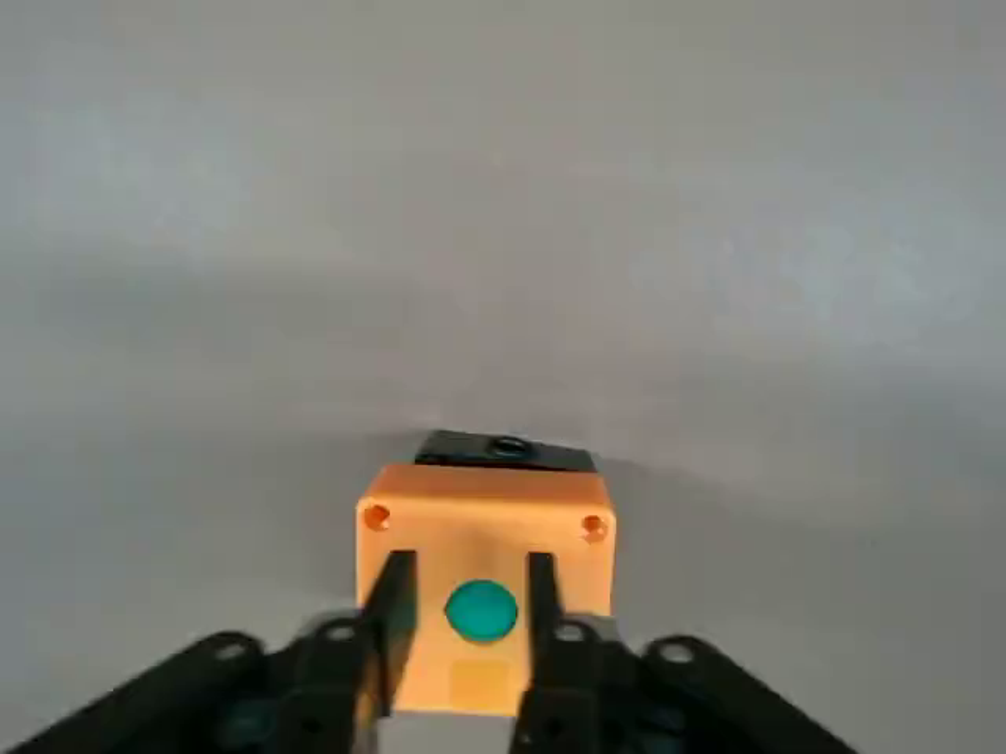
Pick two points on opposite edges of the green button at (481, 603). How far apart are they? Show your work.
Real size ≈ 1.9 cm
Edges: (481, 580), (481, 643)
Size in pixels = 643 − 580 = 63 px
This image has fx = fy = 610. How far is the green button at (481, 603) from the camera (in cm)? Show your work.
Depth = focal length × real size / size in pixels = 610 × 1.9 / 63 = 18.4 cm
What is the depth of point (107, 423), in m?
0.261
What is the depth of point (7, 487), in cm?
26.7
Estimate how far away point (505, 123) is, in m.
0.237
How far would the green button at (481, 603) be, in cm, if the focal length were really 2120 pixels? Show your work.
Depth = focal length × real size / size in pixels = 2120 × 1.9 / 63 = 63.9 cm
